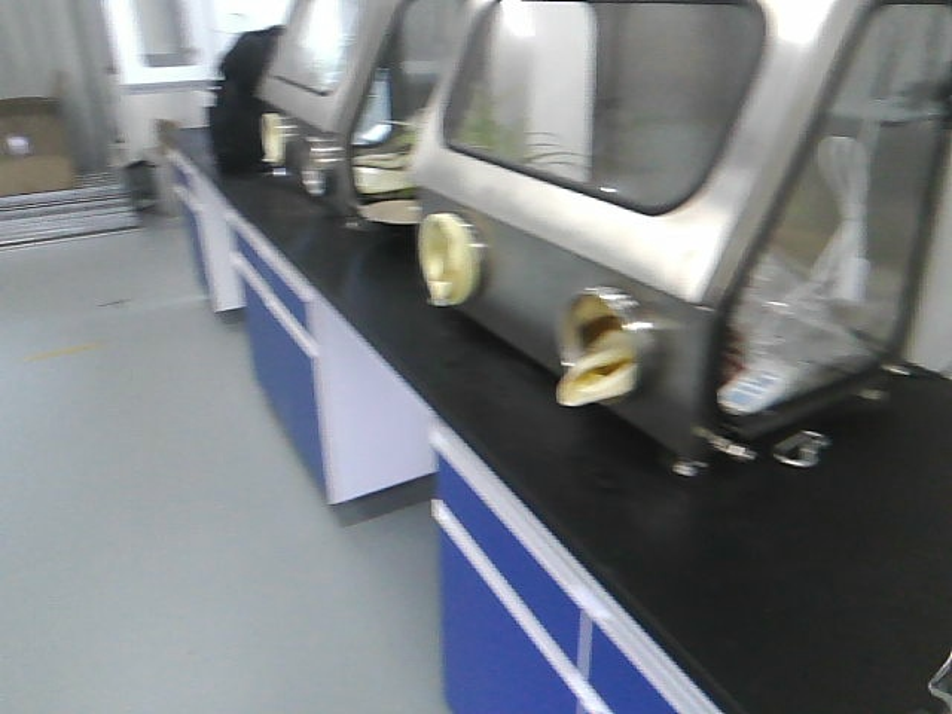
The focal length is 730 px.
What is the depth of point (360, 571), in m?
1.884
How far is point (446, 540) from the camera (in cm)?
116.9
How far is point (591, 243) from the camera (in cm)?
89.7
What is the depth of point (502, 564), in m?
0.999
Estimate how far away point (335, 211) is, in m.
1.851
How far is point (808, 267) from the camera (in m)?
0.978
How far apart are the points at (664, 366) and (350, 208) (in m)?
1.185
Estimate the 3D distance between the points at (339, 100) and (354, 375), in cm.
66.7
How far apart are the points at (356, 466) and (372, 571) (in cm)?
27.6
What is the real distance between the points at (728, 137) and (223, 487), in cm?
182.8
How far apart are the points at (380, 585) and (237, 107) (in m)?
1.575
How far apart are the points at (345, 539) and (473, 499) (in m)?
1.085
